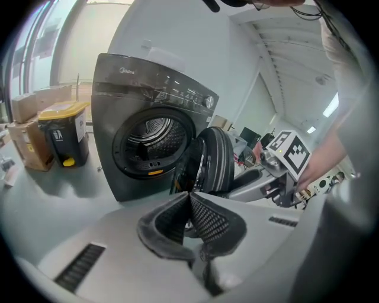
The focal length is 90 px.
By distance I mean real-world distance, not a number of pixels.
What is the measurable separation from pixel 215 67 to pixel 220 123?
102.6 cm

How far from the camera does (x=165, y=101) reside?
1.052 ft

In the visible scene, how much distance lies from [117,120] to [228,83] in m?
1.72

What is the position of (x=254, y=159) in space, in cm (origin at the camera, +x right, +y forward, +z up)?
(163.6, 201.0, -26.1)

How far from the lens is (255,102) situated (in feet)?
7.37

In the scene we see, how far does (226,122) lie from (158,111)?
173.8 centimetres

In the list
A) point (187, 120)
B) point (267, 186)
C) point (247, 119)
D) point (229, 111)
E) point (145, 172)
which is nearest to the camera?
point (267, 186)

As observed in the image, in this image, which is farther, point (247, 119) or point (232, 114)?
point (247, 119)

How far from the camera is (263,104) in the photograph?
2.52 meters

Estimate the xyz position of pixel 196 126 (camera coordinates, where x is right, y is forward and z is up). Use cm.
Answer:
(3.5, 51.2, 13.4)

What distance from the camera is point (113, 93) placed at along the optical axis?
206mm

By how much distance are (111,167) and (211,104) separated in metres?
0.60

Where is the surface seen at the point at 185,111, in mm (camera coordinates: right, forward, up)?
(-22, 408, 177)

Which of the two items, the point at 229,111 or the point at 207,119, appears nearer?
the point at 207,119

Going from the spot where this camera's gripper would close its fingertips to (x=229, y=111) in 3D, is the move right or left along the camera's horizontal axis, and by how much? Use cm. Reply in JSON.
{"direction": "right", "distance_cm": 79.1}

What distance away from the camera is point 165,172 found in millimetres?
609

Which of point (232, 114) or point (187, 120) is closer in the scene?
point (187, 120)

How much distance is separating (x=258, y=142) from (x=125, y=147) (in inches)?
179.73

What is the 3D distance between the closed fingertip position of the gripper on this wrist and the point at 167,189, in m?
0.79

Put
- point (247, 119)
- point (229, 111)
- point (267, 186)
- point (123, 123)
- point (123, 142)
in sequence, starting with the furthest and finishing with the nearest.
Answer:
1. point (247, 119)
2. point (229, 111)
3. point (123, 142)
4. point (123, 123)
5. point (267, 186)

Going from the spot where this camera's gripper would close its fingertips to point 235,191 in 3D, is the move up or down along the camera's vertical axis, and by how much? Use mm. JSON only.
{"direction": "down", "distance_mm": 31}

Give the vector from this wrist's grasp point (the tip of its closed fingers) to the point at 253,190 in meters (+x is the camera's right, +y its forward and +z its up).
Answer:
(0.108, 0.027, -0.022)

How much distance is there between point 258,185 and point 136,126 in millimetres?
419

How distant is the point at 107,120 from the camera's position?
0.24m

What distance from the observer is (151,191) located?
0.66 metres

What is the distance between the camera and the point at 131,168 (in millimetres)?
438

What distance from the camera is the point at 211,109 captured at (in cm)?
49.8
